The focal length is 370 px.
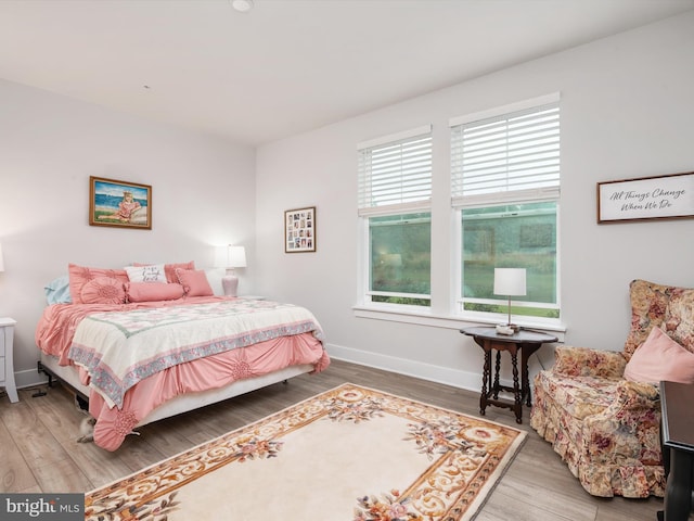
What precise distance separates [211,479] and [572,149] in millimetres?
3333

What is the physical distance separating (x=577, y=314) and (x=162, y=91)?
167 inches

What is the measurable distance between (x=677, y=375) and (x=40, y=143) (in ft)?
17.4

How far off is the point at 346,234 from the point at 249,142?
217cm

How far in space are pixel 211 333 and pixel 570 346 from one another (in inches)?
103

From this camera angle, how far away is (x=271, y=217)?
5348 mm

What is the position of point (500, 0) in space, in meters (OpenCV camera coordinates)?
(0.98, -1.66, 2.39)

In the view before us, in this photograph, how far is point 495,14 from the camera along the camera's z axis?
8.28ft

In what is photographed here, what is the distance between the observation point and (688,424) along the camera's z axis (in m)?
1.20

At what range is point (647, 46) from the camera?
2.62 m

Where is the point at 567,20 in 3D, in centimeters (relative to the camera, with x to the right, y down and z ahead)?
(152, -166, 258)

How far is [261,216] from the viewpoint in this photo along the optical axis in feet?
18.0

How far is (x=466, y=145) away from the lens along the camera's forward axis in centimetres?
350

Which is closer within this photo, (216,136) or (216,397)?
(216,397)

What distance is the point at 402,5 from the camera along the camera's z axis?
96.6 inches

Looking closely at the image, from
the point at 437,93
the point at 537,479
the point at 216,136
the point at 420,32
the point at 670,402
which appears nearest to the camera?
the point at 670,402

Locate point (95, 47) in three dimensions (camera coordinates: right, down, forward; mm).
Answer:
(-1956, -1660, 2910)

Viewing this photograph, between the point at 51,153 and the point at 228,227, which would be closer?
the point at 51,153

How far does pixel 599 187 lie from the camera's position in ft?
9.12

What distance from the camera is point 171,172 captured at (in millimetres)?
4664

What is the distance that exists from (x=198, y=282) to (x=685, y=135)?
14.5 ft

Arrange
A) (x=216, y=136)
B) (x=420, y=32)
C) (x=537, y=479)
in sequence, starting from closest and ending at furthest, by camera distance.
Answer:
(x=537, y=479), (x=420, y=32), (x=216, y=136)

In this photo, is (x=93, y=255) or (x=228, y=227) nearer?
(x=93, y=255)
